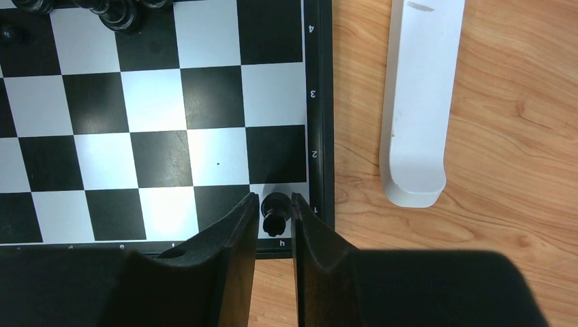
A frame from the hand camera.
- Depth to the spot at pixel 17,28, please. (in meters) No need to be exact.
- 0.15 meters.
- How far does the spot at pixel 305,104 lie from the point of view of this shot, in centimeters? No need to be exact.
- 15 centimeters.
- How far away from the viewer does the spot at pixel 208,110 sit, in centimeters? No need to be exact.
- 15 centimeters.
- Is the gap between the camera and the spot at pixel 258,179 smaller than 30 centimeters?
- Yes.
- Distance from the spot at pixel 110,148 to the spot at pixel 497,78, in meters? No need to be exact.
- 0.22 meters.
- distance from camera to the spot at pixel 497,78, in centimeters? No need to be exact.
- 16 centimeters.
